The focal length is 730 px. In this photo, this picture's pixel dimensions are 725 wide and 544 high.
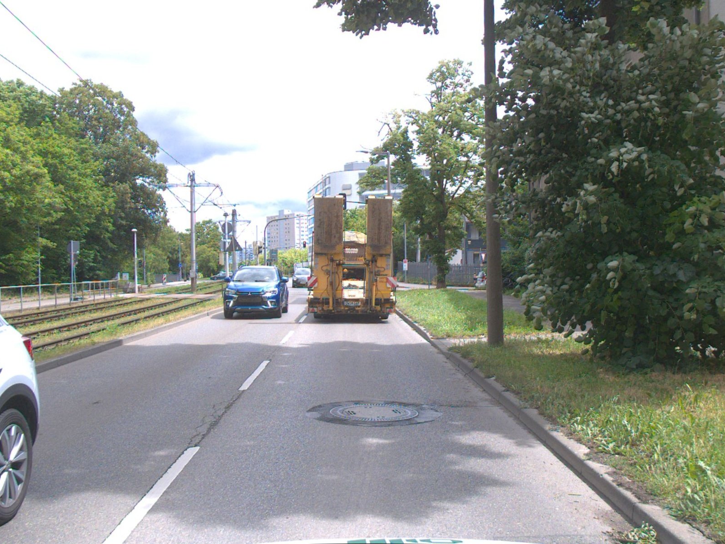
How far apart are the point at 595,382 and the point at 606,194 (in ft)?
6.94

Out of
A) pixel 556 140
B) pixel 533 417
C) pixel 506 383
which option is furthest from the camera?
pixel 556 140

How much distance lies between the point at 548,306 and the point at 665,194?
2.33 metres

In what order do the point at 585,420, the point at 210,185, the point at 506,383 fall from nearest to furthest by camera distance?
the point at 585,420
the point at 506,383
the point at 210,185

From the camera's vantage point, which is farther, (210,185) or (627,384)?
(210,185)

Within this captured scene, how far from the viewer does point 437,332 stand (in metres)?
16.0

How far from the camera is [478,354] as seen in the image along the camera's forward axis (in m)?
11.2

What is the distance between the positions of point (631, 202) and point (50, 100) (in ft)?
209

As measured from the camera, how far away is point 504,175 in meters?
10.2

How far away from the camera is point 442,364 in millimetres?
11708

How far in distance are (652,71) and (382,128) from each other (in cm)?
3589

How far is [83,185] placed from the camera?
172 ft

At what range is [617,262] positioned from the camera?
8.62 meters

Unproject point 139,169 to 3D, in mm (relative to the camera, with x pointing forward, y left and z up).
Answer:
(65088, 19808, 8666)

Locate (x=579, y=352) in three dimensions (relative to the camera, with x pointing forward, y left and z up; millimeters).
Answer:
(11095, -3291, -1164)

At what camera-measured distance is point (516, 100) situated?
32.0 ft

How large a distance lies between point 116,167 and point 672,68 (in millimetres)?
60650

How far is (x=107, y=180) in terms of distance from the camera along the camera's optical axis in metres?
68.5

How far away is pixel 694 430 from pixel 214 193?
4773 cm

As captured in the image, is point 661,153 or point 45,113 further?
point 45,113

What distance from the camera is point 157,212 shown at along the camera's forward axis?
6762 cm

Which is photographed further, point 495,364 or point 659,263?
point 495,364

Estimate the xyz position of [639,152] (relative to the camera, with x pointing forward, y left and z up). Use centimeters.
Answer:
(872, -330, 137)
